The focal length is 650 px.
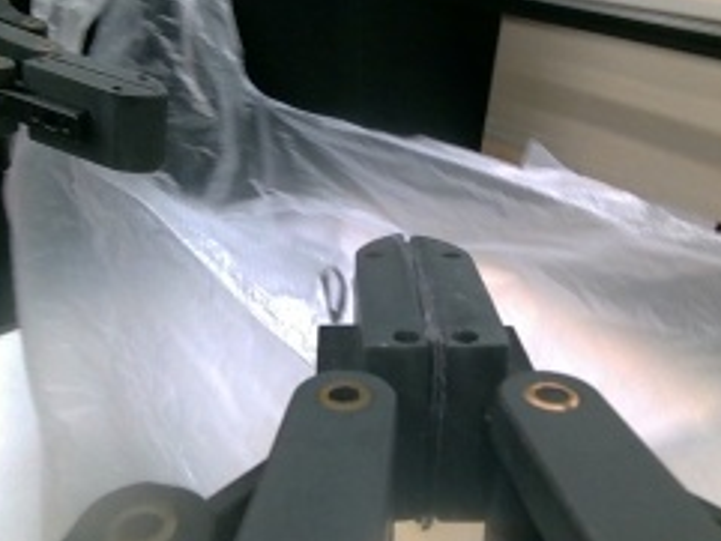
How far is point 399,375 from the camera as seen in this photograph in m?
0.082

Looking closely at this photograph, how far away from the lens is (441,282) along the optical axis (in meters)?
0.100

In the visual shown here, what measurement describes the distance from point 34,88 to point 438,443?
0.157m

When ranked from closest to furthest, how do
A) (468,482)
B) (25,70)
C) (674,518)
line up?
(674,518) → (468,482) → (25,70)

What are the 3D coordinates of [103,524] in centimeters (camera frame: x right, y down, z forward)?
(-2.2, 2.1, 5.5)

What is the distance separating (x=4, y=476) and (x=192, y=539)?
0.450 m

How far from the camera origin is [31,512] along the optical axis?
0.405 m

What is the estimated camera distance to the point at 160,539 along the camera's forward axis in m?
0.054

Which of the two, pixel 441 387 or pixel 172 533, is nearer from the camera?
pixel 172 533

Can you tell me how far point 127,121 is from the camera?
0.587ft

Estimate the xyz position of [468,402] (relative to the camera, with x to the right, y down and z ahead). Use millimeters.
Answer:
(13, 16, 80)

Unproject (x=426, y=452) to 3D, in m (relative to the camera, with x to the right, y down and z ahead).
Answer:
(0.008, 0.022, 0.080)

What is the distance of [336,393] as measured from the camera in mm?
73

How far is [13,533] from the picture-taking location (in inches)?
15.51

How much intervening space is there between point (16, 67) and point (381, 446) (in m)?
0.178

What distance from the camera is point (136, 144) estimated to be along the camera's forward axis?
18.5 cm

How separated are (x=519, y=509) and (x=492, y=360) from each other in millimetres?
19

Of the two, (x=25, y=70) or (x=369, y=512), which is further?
(x=25, y=70)

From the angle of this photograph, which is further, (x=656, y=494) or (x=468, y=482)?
(x=468, y=482)

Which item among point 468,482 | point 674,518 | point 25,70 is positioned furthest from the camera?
point 25,70

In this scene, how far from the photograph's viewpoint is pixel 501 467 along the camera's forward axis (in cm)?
7.3

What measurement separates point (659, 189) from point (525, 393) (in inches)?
64.08
